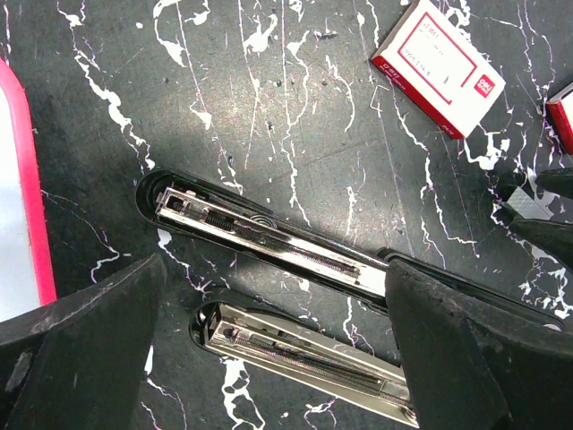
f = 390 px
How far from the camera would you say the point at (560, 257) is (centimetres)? 22.1
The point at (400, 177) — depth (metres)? 0.223
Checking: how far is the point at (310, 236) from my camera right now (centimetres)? 19.3
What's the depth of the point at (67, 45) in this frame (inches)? 6.8
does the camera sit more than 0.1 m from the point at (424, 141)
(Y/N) Y
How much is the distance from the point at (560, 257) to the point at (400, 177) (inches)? 4.0
